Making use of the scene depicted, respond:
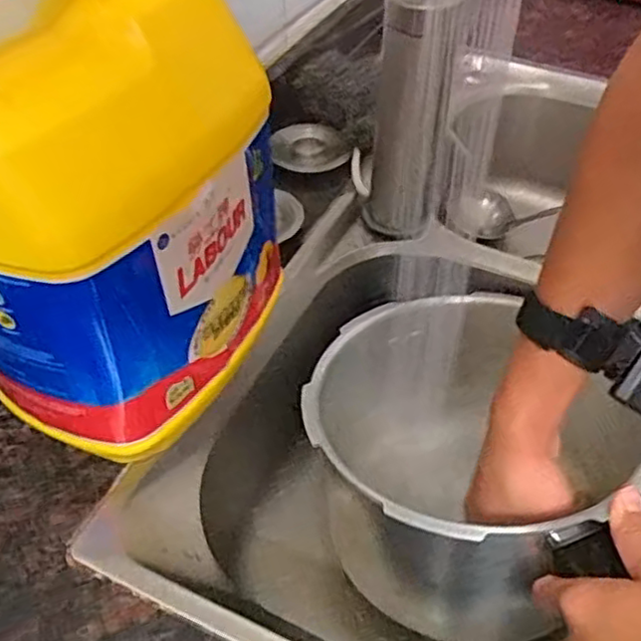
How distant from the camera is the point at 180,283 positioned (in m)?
0.366

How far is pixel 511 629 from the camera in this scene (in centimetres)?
51.2

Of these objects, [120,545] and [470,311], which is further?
[470,311]

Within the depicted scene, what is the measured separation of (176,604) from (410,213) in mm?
407

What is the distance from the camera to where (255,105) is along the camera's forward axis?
1.250ft

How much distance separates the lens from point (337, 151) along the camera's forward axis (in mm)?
692

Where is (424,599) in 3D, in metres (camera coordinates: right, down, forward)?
(0.083, 0.221, 0.537)

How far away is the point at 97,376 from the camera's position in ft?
1.166

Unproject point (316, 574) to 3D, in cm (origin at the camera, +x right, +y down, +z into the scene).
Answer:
(-0.3, 22.7, 61.0)

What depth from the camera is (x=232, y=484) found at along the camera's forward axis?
0.622 meters

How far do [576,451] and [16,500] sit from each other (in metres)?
0.399

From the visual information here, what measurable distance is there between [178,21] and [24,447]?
0.290 m

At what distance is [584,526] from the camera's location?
0.422 metres

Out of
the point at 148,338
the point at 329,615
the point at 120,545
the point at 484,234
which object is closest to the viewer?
the point at 148,338

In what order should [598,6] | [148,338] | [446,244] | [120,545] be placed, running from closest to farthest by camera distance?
[148,338]
[120,545]
[446,244]
[598,6]

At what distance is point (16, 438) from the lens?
46.4 centimetres

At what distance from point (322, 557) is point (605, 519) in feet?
0.937

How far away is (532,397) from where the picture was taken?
0.430 m

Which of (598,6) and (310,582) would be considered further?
(598,6)

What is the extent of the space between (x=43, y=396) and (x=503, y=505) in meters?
0.298

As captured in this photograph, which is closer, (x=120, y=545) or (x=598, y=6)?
(x=120, y=545)

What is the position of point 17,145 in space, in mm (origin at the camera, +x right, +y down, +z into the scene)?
(-122, -71, 278)
